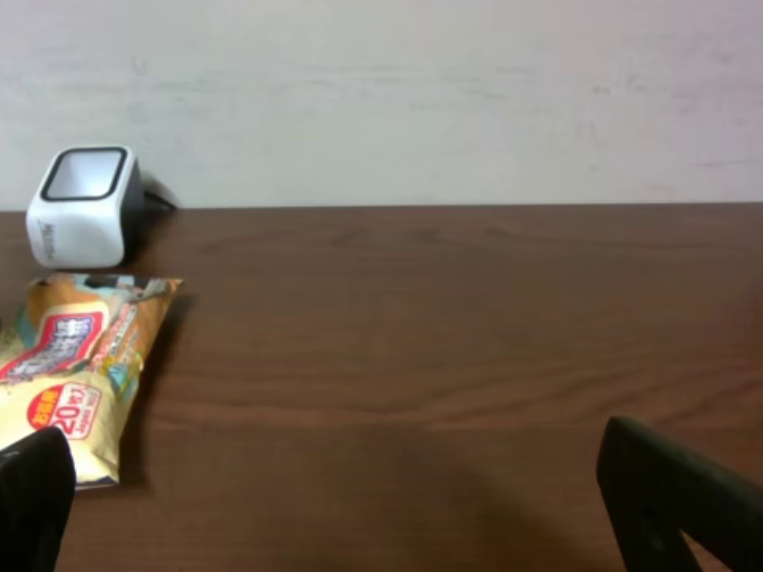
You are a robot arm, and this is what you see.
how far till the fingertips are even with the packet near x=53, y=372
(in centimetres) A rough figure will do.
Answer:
18
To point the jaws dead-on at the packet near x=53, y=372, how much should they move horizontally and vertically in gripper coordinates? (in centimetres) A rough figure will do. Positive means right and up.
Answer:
[-16, -10]
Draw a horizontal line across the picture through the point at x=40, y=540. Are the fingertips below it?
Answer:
no
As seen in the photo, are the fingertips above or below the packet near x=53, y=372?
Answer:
below
